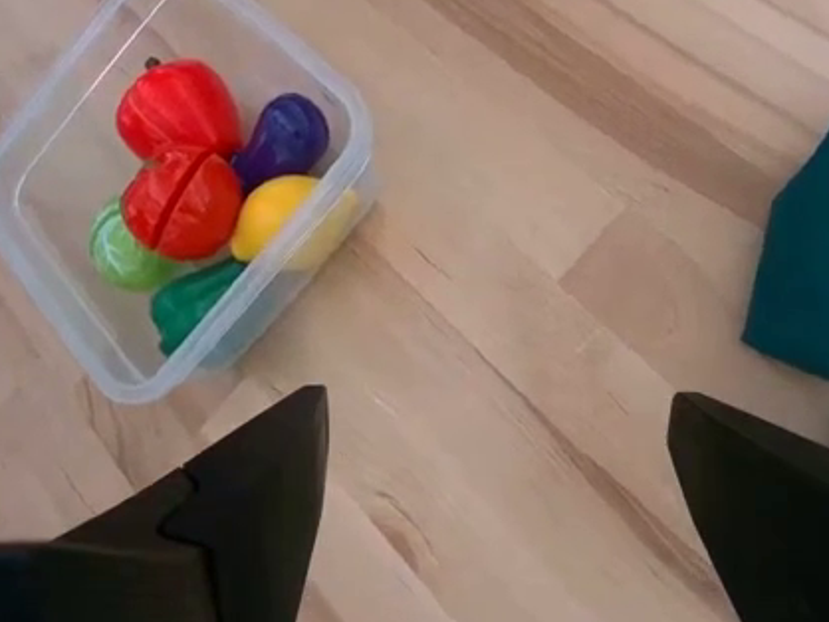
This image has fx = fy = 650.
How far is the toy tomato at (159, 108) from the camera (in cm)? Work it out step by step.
Physical size ≈ 5.5 cm
Endpoints: (117, 111), (234, 105)
Size in the image = √((234 − 117)² + (111 − 105)²) = 117 px
Depth = focal length × physical size ÷ size in the image = 650 × 5.5 ÷ 117 = 30.6 cm
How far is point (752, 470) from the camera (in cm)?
8.6
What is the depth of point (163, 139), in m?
0.311
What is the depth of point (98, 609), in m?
0.043
